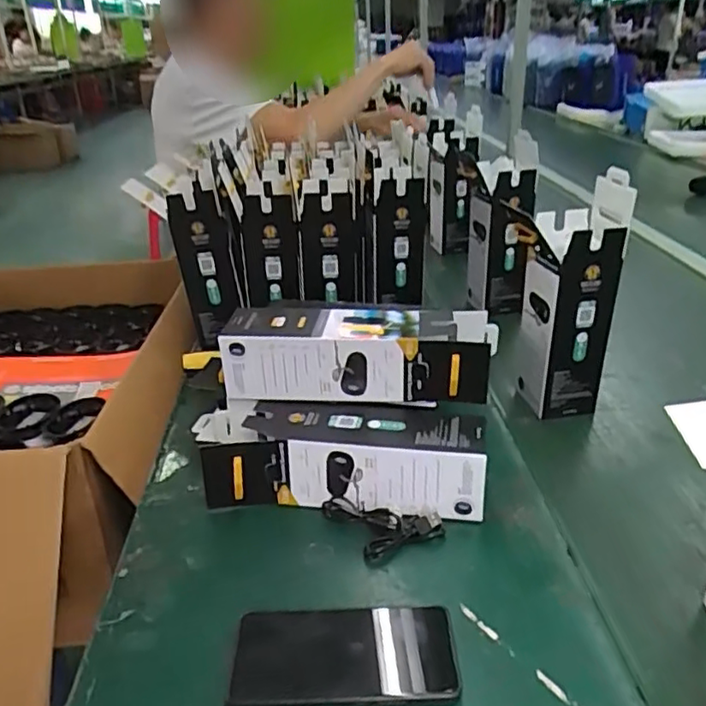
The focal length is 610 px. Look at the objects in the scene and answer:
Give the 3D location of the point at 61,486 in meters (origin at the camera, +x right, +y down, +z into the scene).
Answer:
(-0.315, 0.144, 0.665)

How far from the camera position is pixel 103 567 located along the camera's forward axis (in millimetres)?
736

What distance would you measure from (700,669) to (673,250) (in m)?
0.918

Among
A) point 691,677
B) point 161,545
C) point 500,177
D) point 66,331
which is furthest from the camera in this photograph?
point 66,331

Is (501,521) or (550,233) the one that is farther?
(550,233)

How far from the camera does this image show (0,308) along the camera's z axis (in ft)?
4.496

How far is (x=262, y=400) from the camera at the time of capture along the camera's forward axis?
2.088 feet

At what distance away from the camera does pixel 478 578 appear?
0.521 metres

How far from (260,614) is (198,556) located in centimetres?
9.6

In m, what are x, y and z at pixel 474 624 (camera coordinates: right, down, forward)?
(0.095, 0.213, 0.478)

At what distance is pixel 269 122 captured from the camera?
1284 millimetres

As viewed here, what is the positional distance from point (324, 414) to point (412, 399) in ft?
0.296

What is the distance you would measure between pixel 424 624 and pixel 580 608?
5.02 inches

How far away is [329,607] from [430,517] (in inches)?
5.25

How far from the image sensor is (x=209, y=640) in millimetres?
469

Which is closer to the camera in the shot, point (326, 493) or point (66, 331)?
point (326, 493)

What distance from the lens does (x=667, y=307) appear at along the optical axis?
4.122 feet

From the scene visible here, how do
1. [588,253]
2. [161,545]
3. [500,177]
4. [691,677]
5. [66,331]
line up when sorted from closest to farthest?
[691,677] → [161,545] → [588,253] → [500,177] → [66,331]

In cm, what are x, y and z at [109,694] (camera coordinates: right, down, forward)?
(-17.3, 24.3, 43.7)

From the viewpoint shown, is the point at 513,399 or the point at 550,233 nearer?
the point at 550,233

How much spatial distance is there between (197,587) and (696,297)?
112.9cm

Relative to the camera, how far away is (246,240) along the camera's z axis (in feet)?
2.726

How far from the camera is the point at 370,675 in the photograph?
44.2 centimetres
